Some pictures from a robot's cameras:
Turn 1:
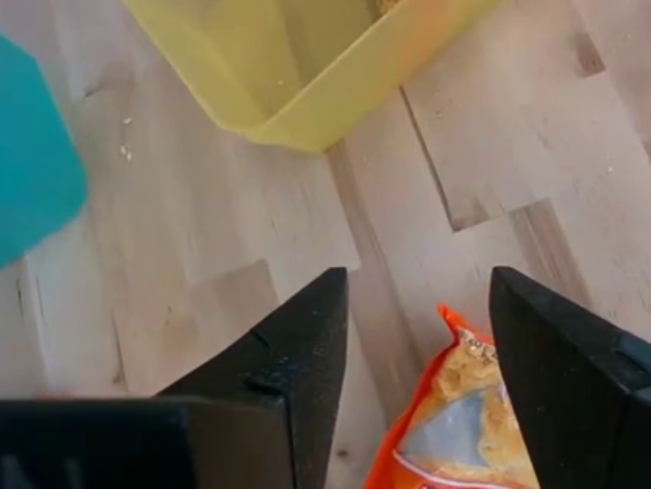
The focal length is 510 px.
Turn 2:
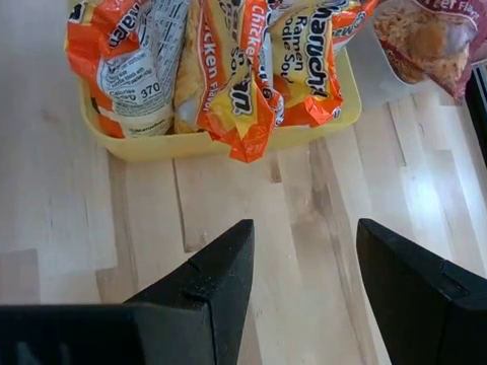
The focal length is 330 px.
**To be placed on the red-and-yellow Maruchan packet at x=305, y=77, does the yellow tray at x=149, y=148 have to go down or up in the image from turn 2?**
Up

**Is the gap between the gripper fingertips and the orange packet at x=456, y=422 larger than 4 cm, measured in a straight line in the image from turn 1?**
Yes

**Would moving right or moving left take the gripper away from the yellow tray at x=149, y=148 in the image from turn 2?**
Right

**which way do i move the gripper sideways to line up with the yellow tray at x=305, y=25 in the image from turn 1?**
Left

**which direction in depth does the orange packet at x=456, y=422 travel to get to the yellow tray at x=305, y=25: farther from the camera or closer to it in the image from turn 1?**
Farther

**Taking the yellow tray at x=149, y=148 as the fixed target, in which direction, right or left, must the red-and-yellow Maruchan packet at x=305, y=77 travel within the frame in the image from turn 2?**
Left

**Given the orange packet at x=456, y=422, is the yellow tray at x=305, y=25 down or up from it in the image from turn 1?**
Up

